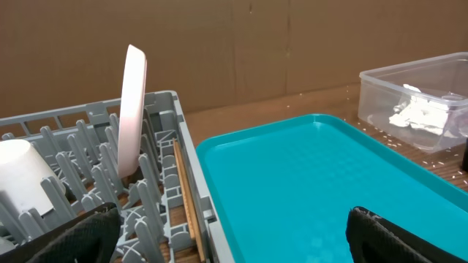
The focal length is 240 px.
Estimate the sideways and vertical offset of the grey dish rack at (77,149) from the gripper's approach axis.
left 238 mm, down 108 mm
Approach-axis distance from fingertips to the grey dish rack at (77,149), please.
about 236 mm
